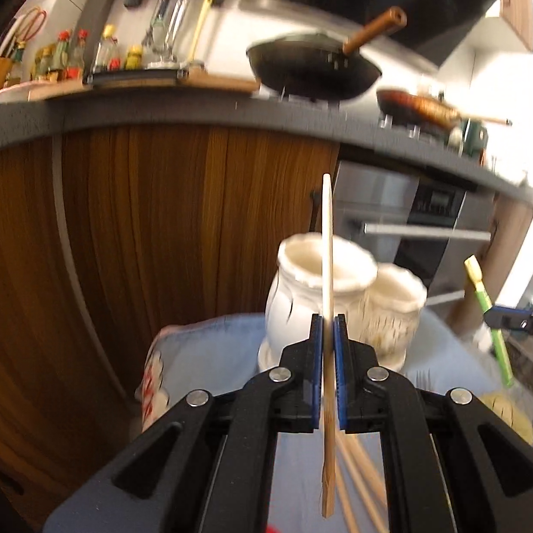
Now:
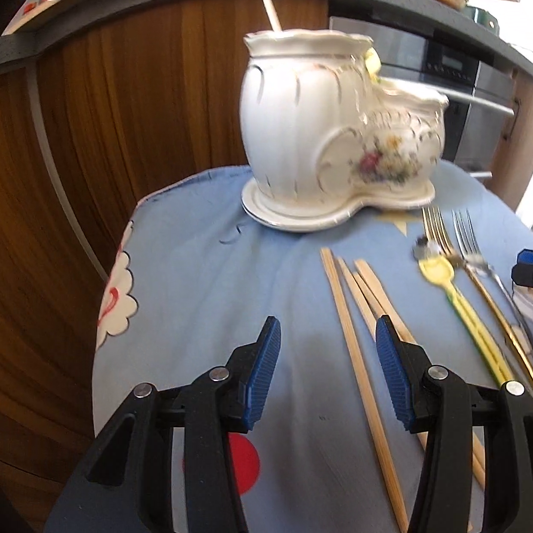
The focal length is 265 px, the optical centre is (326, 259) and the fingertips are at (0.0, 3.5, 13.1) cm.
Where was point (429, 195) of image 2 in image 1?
[401, 361]
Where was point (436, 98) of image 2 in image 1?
[416, 305]
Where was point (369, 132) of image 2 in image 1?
[362, 336]
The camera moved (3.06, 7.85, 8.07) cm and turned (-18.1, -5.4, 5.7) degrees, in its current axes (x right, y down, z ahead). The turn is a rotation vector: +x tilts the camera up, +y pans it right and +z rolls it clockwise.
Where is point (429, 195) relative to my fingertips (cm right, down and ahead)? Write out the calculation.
Match in image 1: (401, 361)
Lens distortion: too large to triangulate
Estimated depth ≈ 23.8 cm
Right of the camera ≈ 10.0 cm
Down from the camera ≈ -6.2 cm
Offset = (right, down, depth) - fingertips = (10.0, -6.2, 23.8) - (0.0, 3.5, 13.1) = (10.0, -9.7, 10.7) cm
Between the fingers? no
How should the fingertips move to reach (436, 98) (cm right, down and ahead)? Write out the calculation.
Match in image 1: (416, 305)
Lens distortion: too large to triangulate
Estimated depth ≈ 16.4 cm
Right of the camera ≈ 8.6 cm
Down from the camera ≈ -12.5 cm
Offset = (right, down, depth) - fingertips = (8.6, -12.5, 16.4) - (0.0, 3.5, 13.1) = (8.6, -16.0, 3.3) cm
Between the fingers? no
